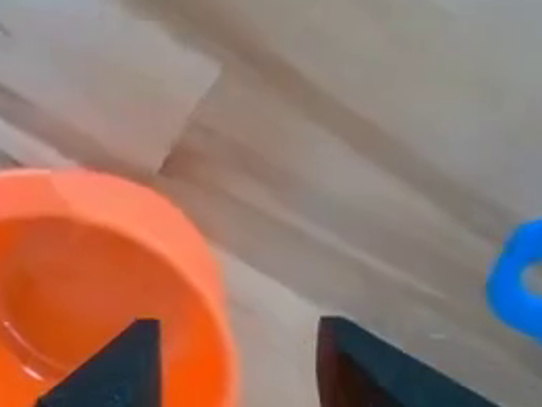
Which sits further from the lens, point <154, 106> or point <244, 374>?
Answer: Point <244, 374> is more distant.
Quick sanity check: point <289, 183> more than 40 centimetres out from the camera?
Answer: No.
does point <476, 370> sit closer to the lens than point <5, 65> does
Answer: No.
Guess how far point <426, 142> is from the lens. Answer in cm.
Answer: Point <426, 142> sits about 19.6 centimetres away.
